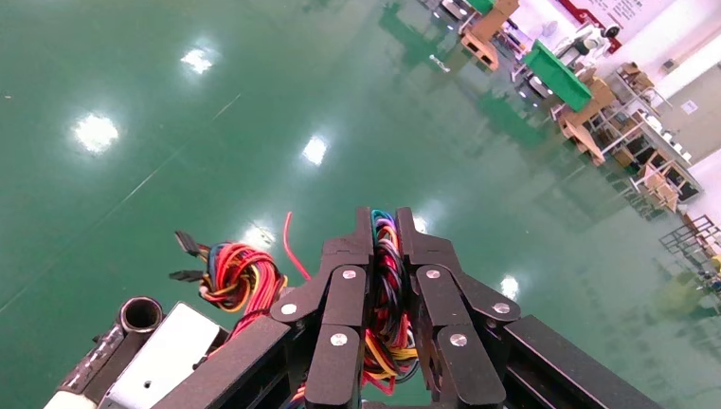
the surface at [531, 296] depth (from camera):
2.44 m
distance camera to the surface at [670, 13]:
5.87 m
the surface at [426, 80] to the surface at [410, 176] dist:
1.36 m
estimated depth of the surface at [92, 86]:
1.49 m
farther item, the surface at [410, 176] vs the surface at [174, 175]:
the surface at [410, 176]
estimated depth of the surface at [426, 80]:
3.43 m
